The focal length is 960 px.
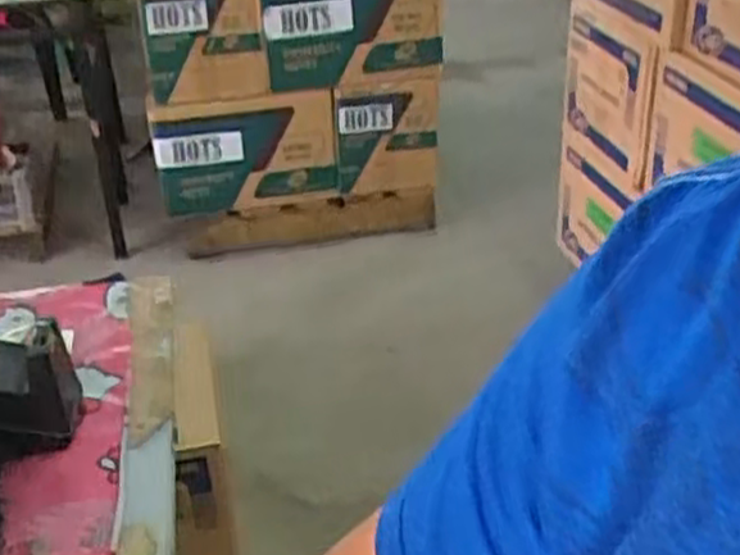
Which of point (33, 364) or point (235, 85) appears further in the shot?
point (235, 85)

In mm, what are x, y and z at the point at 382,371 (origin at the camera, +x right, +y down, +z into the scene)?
(28, 200, 2069)

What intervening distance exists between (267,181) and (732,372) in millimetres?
2098

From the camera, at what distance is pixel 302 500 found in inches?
67.33

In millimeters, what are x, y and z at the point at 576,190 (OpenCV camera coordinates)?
(439, -186, 2028)

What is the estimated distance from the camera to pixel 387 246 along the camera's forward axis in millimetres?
2371

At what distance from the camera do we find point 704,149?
1.590 metres

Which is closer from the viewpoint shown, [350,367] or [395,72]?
[350,367]

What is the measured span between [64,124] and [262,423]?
1.394 meters

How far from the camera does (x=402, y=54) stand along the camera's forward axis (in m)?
2.257

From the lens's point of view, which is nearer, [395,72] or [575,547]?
[575,547]

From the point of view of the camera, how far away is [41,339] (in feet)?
2.513

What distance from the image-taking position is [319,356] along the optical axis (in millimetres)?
2027

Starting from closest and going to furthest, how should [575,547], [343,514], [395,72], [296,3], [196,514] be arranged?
[575,547], [196,514], [343,514], [296,3], [395,72]

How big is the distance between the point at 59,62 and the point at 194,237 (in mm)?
860

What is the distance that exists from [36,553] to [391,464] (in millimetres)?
1233

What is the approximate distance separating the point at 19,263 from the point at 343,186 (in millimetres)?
788

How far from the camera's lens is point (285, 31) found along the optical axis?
2.063 metres

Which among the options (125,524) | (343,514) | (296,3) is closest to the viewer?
(125,524)

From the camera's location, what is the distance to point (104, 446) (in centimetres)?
78.6

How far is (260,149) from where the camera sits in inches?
88.84

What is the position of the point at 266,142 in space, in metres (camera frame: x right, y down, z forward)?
(-0.246, -0.319, 2.257)

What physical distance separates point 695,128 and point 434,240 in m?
0.904
